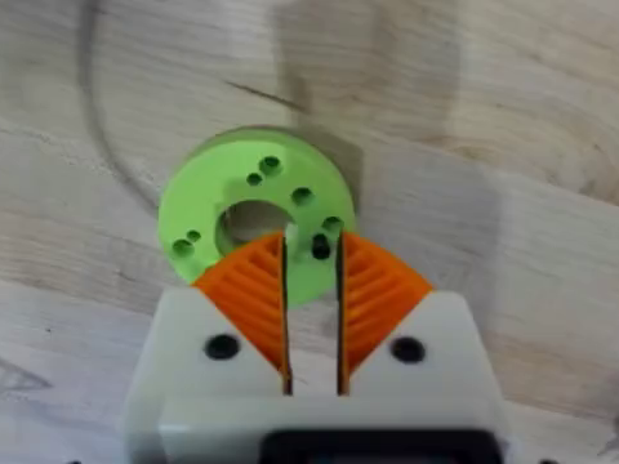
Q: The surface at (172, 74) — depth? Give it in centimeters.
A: 19.3cm.
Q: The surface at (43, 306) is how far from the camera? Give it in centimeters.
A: 25.6cm.
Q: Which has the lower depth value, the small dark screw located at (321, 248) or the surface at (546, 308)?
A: The small dark screw located at (321, 248).
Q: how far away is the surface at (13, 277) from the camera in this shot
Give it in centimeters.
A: 24.6cm.
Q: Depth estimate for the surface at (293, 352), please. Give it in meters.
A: 0.274m.
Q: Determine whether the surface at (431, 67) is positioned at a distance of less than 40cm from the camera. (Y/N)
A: Y.
